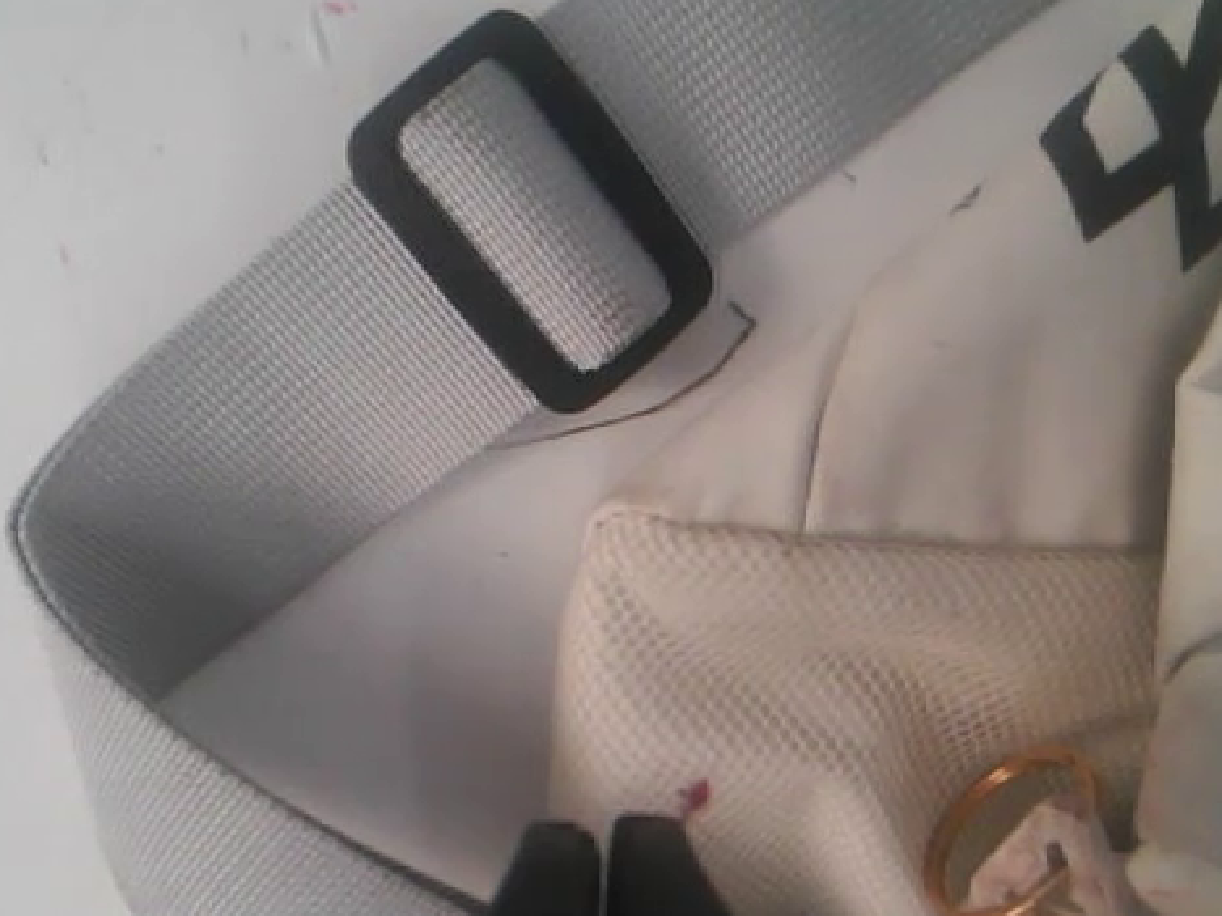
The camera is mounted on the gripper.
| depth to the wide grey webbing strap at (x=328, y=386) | 15.6 centimeters |
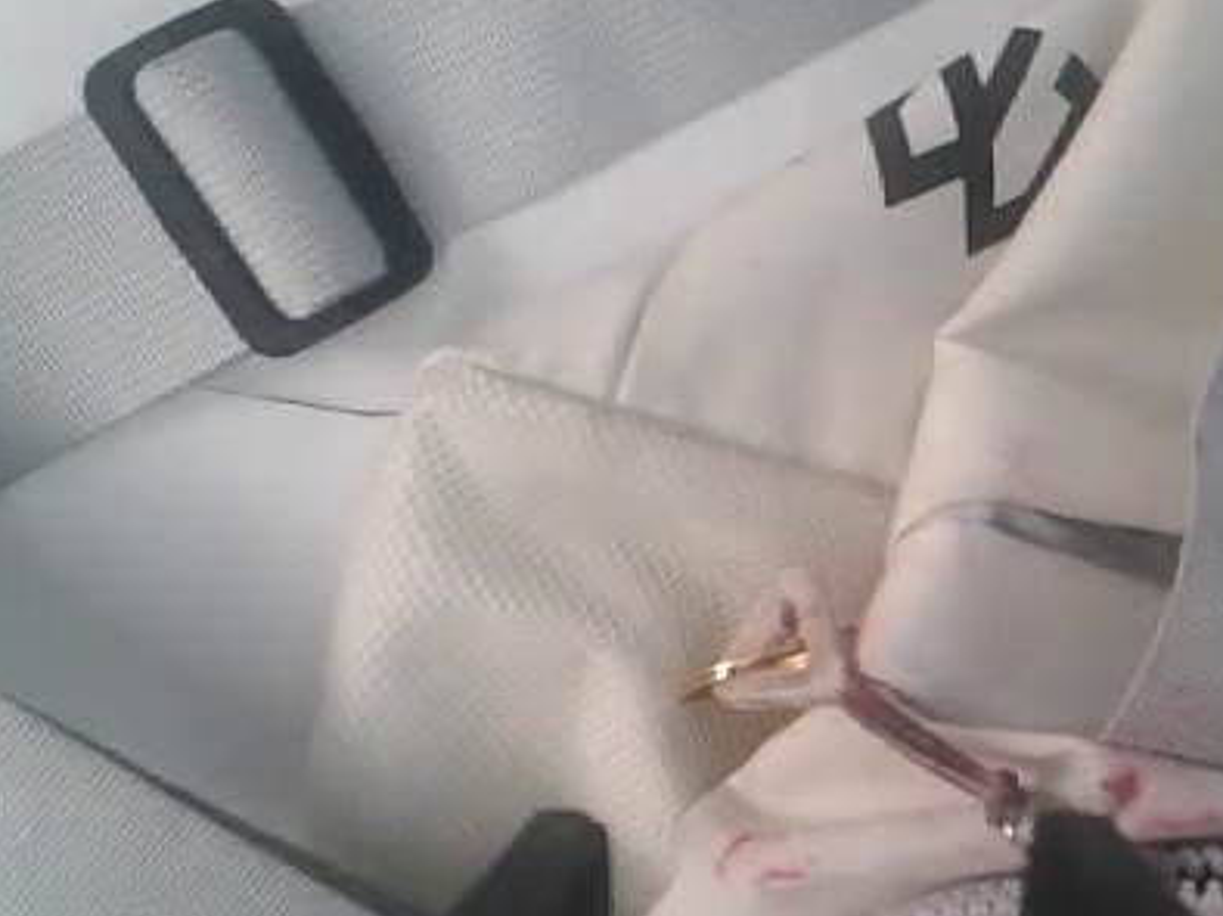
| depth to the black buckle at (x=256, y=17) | 21.5 centimeters |
